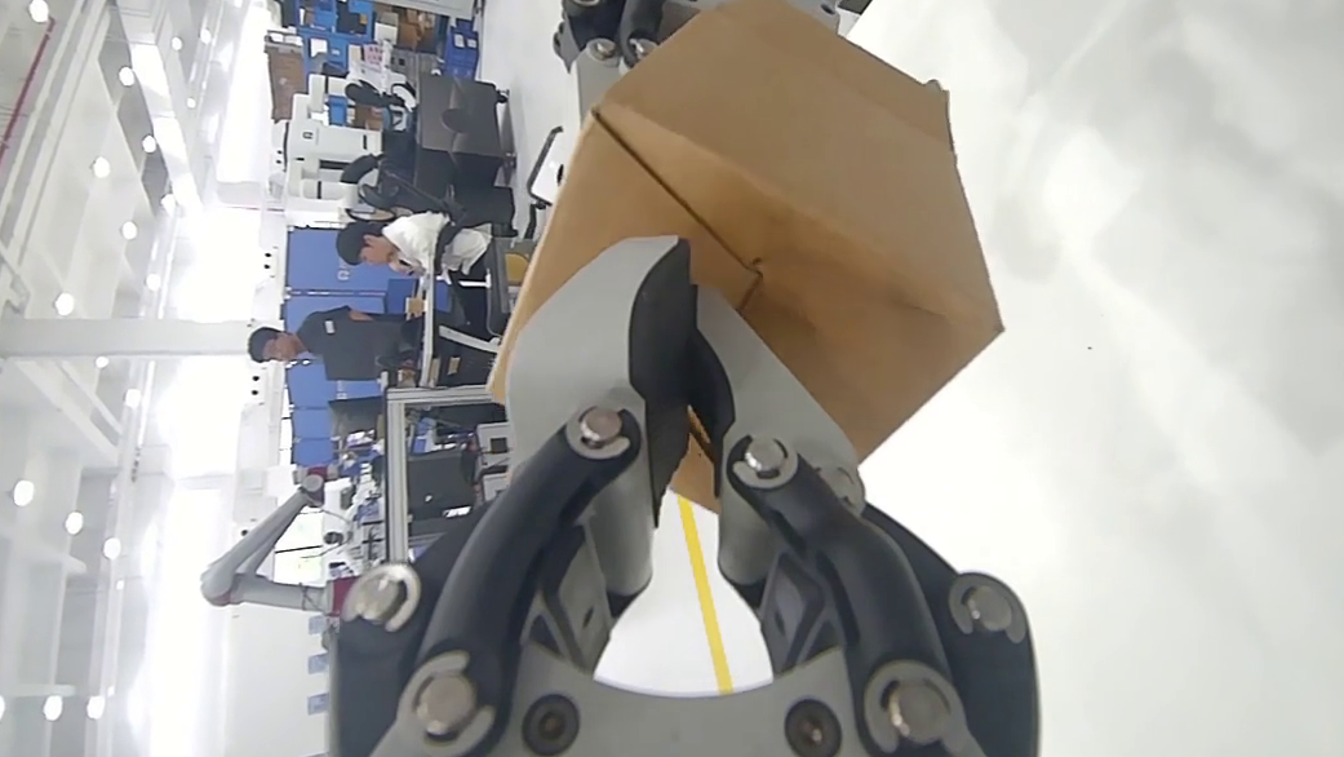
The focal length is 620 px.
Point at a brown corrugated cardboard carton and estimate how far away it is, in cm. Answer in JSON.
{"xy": [807, 176], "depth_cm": 12.0}
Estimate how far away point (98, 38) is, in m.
5.478
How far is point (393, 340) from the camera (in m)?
3.032
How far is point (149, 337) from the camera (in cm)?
518.5
